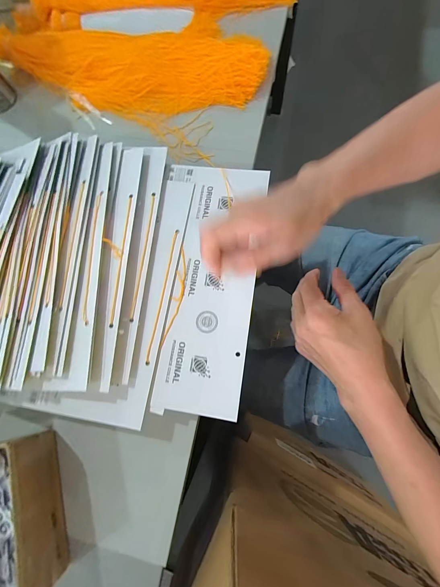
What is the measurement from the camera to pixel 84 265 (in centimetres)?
35.4

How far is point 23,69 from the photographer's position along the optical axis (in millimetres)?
488

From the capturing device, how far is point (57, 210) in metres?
0.363

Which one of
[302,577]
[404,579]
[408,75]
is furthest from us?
[408,75]

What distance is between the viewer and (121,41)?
0.466m

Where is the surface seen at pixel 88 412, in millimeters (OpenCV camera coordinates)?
(-158, 143, 327)

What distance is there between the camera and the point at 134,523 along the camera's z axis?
33.5cm

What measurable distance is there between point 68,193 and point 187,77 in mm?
281

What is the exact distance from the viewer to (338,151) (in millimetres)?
270

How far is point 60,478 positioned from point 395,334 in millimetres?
466

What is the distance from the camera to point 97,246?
0.355m

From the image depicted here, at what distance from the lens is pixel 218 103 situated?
1.499 ft

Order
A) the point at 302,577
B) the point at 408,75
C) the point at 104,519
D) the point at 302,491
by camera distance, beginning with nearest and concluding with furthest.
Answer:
the point at 302,577 → the point at 104,519 → the point at 302,491 → the point at 408,75

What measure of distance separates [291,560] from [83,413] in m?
0.296

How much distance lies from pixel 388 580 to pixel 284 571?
0.226m

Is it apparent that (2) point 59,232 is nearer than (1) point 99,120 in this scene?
Yes

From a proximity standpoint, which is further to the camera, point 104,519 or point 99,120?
point 99,120

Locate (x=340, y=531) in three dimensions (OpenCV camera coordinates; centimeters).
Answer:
(20.7, 40.7, 46.6)

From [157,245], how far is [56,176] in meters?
0.166

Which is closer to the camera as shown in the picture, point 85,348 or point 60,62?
point 85,348

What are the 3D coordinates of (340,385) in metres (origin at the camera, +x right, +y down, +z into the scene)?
(0.125, 0.096, 0.284)

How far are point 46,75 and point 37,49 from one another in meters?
0.040

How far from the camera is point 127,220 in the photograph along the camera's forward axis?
14.51 inches
